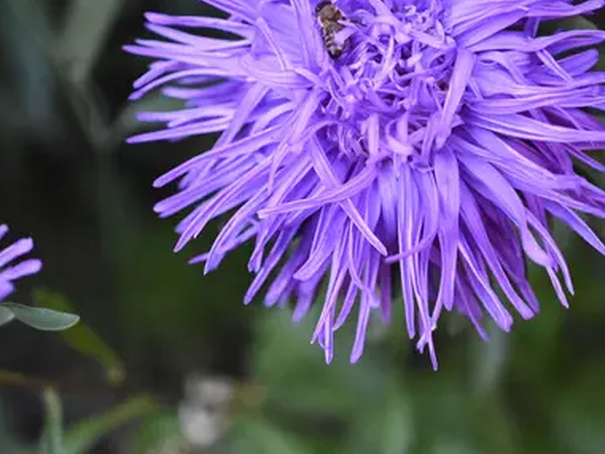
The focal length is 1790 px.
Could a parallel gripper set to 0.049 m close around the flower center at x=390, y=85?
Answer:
yes
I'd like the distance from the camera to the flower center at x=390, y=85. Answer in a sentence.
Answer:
The flower center at x=390, y=85 lies at roughly 0.297 m from the camera.
